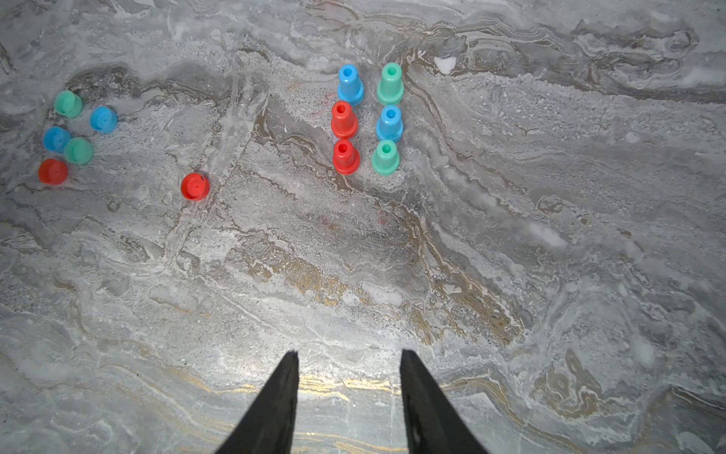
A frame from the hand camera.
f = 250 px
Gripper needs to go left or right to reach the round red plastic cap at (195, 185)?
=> Left
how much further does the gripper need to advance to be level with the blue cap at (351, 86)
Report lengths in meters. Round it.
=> 0.20 m
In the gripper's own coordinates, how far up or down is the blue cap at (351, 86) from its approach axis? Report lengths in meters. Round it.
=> Up: 0.09 m
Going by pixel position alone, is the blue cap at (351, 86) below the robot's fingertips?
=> No
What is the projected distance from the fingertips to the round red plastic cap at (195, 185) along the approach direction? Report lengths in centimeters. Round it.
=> 18 cm
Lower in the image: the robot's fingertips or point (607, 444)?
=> Point (607, 444)
